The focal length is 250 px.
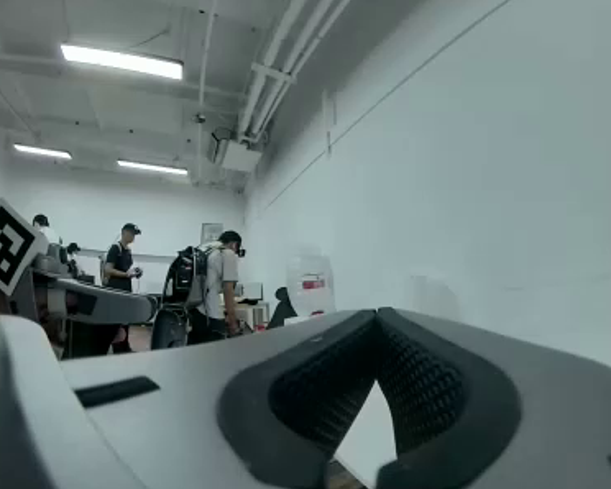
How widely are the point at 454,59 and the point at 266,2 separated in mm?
2275

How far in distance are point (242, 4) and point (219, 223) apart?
16.822ft

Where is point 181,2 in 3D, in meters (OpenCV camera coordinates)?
(-1.581, -2.425, 1.901)

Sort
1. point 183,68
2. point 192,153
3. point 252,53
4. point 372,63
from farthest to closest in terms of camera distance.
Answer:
point 192,153 > point 252,53 > point 183,68 > point 372,63

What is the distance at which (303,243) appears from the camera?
251.9 cm

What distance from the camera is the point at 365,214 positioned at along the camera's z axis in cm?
148.0

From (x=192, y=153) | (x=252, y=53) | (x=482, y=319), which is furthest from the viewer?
(x=192, y=153)

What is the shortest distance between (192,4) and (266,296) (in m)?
3.977

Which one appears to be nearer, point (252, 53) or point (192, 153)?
point (252, 53)

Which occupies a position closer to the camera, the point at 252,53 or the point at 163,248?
the point at 252,53

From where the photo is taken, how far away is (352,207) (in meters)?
1.623

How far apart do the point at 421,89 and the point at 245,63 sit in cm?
277.4

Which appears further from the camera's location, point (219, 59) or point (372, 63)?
point (219, 59)

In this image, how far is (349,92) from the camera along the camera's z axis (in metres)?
1.681

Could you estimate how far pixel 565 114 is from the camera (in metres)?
0.397

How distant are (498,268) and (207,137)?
4791 mm

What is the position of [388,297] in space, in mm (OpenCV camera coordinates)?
(420, 294, 1274)

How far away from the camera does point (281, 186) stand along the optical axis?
10.948 feet

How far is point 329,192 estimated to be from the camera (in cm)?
196.1

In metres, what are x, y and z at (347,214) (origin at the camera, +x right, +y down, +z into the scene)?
(0.281, -0.204, 1.687)

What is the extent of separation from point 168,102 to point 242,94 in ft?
4.290

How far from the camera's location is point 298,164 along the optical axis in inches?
107.86

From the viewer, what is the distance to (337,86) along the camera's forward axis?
1875mm
